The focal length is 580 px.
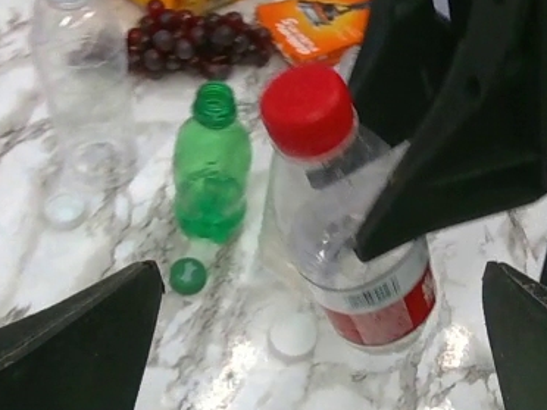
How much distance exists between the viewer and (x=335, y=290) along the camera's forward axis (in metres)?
0.256

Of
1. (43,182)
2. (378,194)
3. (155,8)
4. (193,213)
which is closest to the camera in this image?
(378,194)

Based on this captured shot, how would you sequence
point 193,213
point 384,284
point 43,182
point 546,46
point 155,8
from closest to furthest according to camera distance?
point 546,46
point 384,284
point 193,213
point 43,182
point 155,8

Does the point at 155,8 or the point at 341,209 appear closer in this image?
the point at 341,209

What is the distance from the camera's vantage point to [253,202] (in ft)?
1.782

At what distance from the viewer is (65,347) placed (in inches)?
4.15

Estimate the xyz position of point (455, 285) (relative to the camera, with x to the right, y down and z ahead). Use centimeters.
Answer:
(16.7, 7.4, 51.5)

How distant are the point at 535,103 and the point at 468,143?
1.09 inches

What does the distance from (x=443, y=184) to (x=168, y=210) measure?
1.138 ft

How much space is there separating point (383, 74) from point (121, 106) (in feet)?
0.930

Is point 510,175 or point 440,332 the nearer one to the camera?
point 510,175

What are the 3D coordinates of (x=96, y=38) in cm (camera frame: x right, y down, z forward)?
(-12.2, -11.6, 41.6)

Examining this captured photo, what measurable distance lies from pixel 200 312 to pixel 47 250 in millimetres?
135

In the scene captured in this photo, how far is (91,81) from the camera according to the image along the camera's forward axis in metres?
0.434

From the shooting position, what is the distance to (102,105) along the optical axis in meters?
0.455

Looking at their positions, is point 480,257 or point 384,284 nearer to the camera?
point 384,284

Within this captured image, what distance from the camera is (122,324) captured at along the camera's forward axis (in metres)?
0.131

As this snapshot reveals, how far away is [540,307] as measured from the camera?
103 mm

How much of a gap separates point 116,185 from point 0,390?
46.4cm

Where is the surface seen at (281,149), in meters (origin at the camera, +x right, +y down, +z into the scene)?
(0.003, -0.020, 0.204)

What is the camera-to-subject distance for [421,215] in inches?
8.86

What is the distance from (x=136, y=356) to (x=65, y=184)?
42.3 centimetres

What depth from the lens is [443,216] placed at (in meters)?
0.228
